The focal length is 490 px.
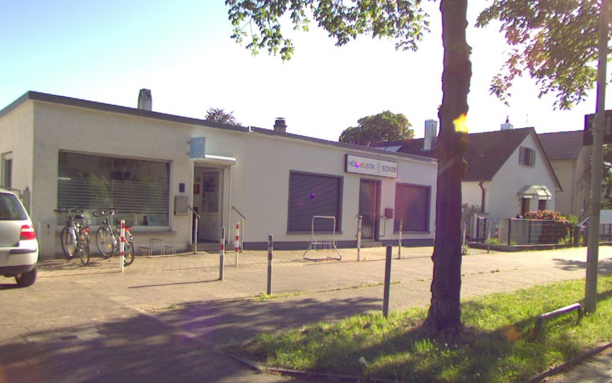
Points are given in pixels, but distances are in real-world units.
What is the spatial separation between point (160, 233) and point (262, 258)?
269 centimetres

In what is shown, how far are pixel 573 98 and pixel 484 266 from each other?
4833 mm

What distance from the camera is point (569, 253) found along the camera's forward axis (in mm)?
20103

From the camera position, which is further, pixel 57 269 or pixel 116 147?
pixel 116 147

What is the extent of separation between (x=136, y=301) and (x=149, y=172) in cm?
1204

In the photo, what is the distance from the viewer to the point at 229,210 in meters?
13.9

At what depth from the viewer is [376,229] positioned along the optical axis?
734 inches

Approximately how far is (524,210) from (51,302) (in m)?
26.4

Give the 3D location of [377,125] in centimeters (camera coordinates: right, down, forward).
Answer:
(1062, -954, 7652)

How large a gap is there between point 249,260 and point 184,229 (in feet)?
7.44

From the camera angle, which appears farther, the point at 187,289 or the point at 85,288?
the point at 187,289

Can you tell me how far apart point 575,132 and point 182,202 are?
49.5m

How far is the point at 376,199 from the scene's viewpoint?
18.6 metres

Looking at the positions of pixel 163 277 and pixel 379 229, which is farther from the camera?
pixel 379 229

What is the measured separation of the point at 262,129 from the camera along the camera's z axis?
1458 centimetres

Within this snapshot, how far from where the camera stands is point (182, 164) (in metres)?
12.8

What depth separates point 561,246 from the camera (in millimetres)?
23071

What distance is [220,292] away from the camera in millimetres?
7548

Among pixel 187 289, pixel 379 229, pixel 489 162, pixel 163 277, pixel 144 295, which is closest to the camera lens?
pixel 144 295

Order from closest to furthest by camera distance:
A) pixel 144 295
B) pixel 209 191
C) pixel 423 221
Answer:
pixel 144 295 < pixel 209 191 < pixel 423 221

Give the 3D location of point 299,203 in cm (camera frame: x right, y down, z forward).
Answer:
(-23, 38, 1587)

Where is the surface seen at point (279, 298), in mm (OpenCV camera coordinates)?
(-405, 1557, 7428)

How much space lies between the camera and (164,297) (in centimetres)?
678
